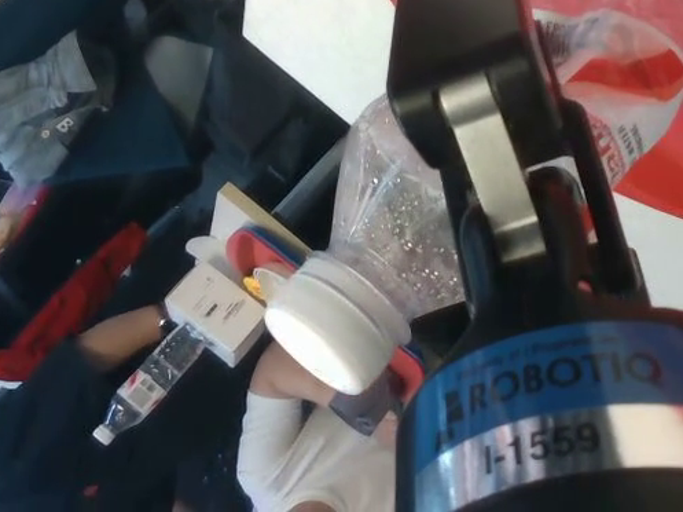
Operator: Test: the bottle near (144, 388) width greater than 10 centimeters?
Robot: no
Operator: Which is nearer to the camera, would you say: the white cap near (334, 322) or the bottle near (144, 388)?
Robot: the white cap
